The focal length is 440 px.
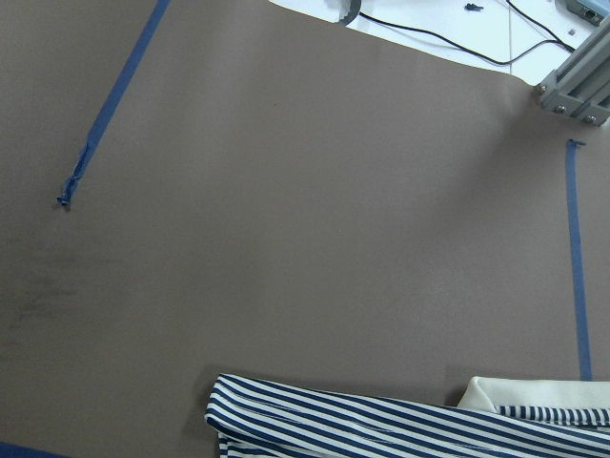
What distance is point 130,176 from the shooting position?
1.047ft

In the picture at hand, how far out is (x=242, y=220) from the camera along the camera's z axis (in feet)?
1.058

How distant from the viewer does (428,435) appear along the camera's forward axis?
11.01 inches

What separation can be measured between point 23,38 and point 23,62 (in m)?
0.024

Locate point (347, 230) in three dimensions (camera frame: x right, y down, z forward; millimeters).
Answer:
(32, -1, 336)

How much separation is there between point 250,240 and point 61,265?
123 millimetres

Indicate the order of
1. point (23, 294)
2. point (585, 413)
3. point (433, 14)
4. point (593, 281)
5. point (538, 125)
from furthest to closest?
point (433, 14), point (538, 125), point (593, 281), point (585, 413), point (23, 294)

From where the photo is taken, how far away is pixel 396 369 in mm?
301

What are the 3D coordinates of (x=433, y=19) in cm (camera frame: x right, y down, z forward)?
(17.7, -29.4, 61.5)

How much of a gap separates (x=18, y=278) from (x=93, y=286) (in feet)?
0.148

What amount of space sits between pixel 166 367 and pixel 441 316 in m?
0.193

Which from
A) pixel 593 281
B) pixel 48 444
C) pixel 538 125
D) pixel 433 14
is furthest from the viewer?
pixel 433 14

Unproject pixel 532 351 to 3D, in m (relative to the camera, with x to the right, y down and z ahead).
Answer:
(0.168, 0.089, 0.327)

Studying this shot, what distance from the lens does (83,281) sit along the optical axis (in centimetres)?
28.4

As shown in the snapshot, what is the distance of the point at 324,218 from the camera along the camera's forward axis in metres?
0.337

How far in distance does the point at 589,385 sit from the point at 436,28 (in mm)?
486

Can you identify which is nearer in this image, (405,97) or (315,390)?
(315,390)

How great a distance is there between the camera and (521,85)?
1.434 ft

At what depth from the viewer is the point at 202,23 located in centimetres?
38.9

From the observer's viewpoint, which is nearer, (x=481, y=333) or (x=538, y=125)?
(x=481, y=333)

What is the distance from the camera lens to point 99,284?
0.936 ft

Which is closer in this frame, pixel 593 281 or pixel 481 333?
pixel 481 333

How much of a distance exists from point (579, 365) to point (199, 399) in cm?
27.7
